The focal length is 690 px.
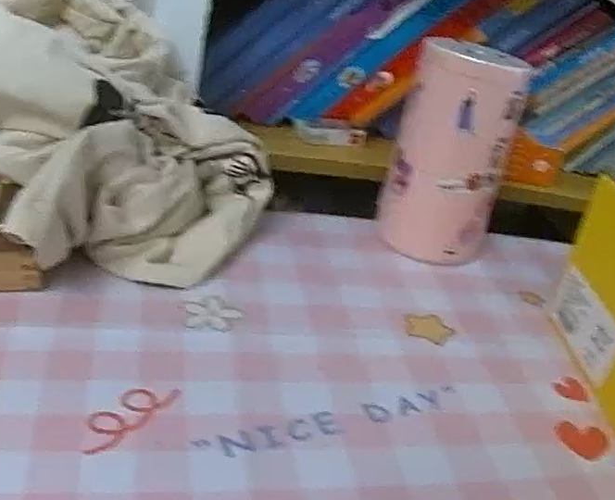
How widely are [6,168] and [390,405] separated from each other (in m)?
0.27

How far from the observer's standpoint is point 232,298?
0.45 meters

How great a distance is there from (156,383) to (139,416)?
0.03m

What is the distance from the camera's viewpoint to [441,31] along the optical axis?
0.62m

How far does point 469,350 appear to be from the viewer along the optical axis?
44.4cm

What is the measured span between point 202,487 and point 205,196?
0.851 ft

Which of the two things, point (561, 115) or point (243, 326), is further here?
point (561, 115)

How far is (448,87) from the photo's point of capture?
484mm

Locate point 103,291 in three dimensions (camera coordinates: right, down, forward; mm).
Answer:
(-134, 23, 441)

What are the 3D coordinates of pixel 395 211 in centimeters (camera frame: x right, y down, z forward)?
(6.8, -3.0, 54.2)

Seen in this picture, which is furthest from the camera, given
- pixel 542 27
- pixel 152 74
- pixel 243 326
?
pixel 542 27

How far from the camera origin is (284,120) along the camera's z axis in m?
0.65

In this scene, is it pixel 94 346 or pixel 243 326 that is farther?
pixel 243 326

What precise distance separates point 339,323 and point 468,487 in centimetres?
15.0

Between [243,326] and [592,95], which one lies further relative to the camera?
[592,95]

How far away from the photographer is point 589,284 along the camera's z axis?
0.44m

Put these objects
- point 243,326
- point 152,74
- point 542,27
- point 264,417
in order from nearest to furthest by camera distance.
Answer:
point 264,417
point 243,326
point 152,74
point 542,27

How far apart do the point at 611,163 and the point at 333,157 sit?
32.1 cm

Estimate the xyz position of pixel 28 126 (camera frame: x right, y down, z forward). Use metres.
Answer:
(-0.178, -0.083, 0.412)

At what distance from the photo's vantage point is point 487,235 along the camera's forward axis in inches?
23.82

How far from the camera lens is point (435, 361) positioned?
1.396ft

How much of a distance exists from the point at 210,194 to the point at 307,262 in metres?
0.09

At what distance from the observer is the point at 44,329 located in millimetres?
397
